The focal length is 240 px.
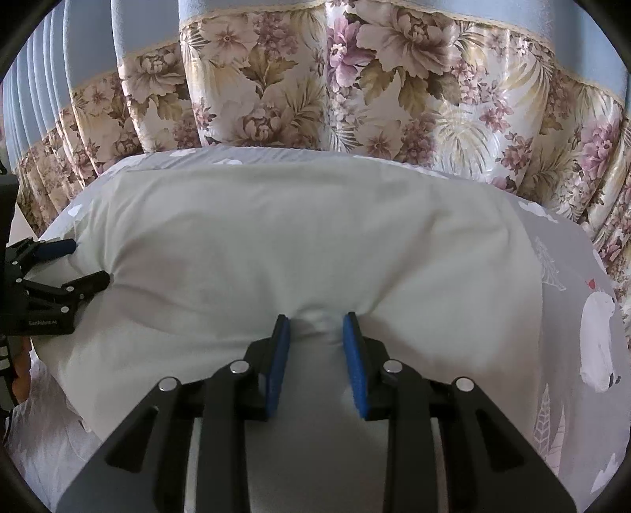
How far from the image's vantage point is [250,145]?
392 millimetres

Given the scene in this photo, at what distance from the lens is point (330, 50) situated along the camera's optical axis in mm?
251

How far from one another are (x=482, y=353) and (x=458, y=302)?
0.038 metres

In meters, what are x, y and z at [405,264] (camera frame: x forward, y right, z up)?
(0.152, 0.059, -0.003)

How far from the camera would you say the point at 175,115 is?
40.7 centimetres

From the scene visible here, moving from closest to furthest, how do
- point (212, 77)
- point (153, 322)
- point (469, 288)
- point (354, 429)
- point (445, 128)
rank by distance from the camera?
point (354, 429)
point (153, 322)
point (469, 288)
point (212, 77)
point (445, 128)

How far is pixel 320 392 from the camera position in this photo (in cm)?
10.6

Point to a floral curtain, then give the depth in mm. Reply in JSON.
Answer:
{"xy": [316, 79], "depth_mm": 341}

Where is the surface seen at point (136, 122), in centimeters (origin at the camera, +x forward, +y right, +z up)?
(36.0, -39.4, 30.1)

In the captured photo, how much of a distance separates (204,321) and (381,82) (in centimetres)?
35.5

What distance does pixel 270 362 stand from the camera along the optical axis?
0.266 feet

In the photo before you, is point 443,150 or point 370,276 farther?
point 443,150

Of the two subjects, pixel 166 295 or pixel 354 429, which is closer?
pixel 354 429

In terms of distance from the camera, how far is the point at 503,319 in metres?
0.128

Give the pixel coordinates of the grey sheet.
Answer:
(564, 316)

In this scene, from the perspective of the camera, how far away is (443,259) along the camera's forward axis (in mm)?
157

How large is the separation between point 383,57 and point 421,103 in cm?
10.7

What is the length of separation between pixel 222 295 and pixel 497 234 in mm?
233

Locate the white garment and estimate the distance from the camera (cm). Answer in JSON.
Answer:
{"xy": [296, 237], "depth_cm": 15.2}

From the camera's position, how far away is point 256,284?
5.39 inches
